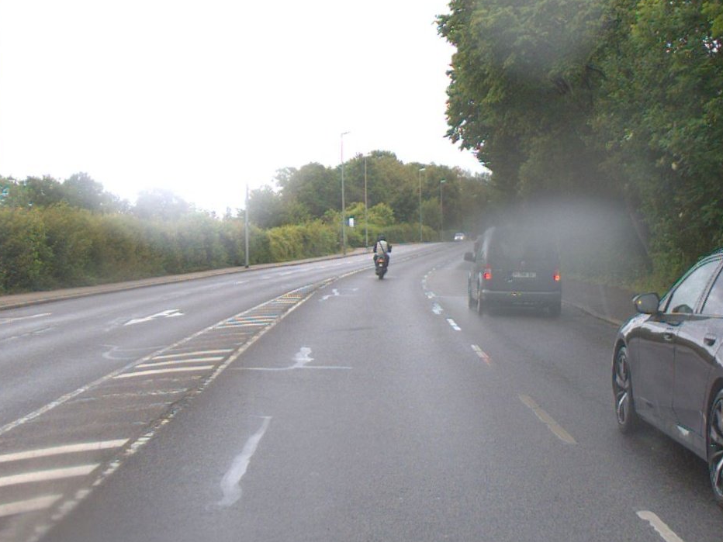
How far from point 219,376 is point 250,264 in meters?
61.6

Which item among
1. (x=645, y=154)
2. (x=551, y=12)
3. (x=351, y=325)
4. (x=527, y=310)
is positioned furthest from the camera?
(x=551, y=12)

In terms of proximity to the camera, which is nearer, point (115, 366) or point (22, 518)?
point (22, 518)

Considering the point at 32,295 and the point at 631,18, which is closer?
the point at 631,18

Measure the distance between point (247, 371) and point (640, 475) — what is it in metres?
6.87

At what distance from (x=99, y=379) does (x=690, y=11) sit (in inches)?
710

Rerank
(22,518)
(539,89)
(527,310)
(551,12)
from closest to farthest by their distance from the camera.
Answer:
(22,518), (527,310), (551,12), (539,89)

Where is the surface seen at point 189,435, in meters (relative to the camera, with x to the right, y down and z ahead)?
(-1.35, 1.23, 9.91)

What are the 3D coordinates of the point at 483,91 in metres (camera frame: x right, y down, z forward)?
(3.69, -5.19, 37.69)

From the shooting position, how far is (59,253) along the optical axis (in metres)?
42.0

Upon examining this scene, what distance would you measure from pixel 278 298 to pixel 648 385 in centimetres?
2246

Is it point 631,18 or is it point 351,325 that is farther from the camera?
point 631,18

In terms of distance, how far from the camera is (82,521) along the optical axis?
6.98 metres

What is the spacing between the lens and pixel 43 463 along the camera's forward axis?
8.57 m

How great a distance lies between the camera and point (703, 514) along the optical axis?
7.18 m

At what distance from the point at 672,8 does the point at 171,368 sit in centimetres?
1828

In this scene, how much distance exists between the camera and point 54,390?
42.3 ft

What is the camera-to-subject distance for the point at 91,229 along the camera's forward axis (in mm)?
44985

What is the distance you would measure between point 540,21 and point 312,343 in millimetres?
16917

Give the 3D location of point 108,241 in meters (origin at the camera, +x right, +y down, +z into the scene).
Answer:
(-9.35, -1.03, 46.47)

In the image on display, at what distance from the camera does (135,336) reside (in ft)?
67.4

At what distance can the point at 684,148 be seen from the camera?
26.0 metres

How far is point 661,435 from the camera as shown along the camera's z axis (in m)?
9.56
